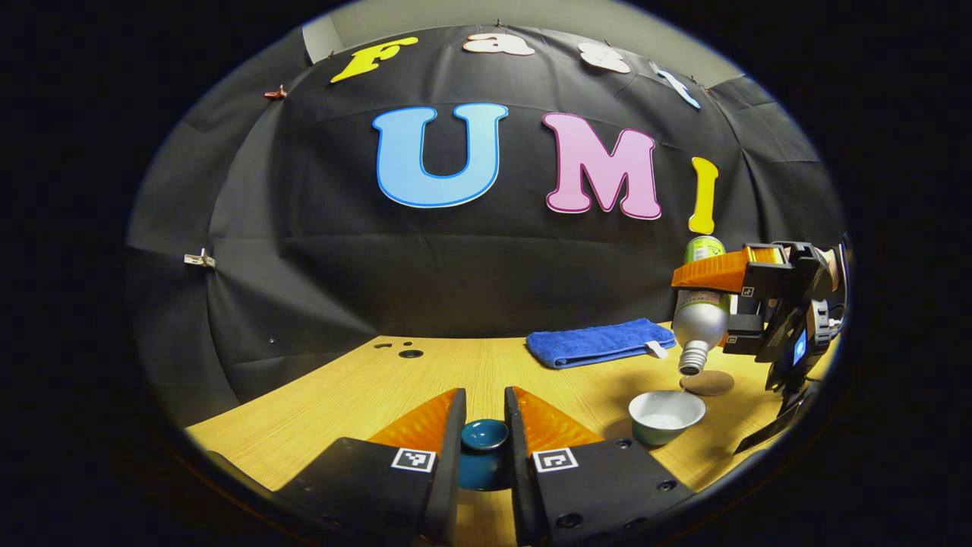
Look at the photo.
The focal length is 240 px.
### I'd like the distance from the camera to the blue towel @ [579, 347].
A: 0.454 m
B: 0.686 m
A

